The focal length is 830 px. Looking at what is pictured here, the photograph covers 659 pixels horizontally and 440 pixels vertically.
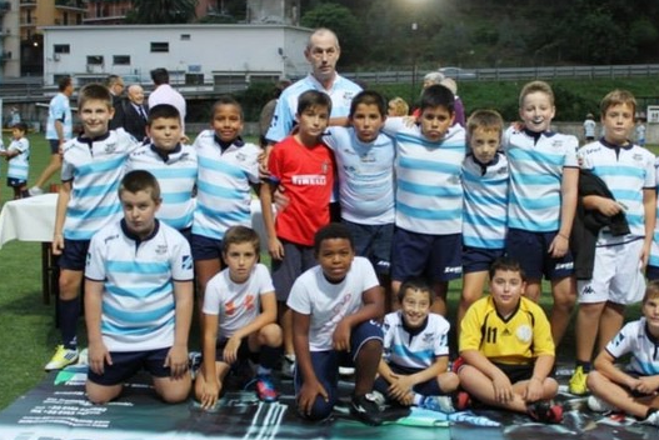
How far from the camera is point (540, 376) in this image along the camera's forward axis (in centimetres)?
464

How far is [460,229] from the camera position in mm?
5299

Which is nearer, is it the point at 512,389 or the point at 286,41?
the point at 512,389

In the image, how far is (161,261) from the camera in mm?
4756

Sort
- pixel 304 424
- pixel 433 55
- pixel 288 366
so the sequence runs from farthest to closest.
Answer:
1. pixel 433 55
2. pixel 288 366
3. pixel 304 424

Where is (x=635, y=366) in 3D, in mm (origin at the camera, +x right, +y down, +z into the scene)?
(1773, 850, 4778)

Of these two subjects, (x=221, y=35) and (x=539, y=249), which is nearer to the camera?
(x=539, y=249)

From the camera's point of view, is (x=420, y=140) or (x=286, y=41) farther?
(x=286, y=41)

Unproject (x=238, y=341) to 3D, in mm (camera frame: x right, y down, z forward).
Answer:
(-531, 710, 4875)

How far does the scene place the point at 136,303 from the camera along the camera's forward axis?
4.76 m

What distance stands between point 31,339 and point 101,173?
1522 millimetres

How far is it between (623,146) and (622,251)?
677 millimetres

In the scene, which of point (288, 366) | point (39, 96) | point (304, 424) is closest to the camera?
point (304, 424)

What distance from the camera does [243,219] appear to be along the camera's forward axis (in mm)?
5433

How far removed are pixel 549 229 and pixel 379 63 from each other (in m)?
66.5

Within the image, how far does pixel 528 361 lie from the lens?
15.9 feet

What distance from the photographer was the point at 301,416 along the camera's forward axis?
4.56 meters

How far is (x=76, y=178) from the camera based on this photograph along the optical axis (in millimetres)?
5501

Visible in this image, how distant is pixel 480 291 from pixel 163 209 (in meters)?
2.10

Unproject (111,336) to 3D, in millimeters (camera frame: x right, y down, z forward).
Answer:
(-1243, 668, 4805)

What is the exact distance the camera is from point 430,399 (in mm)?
4780

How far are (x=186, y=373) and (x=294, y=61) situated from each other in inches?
2188

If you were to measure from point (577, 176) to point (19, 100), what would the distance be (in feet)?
163
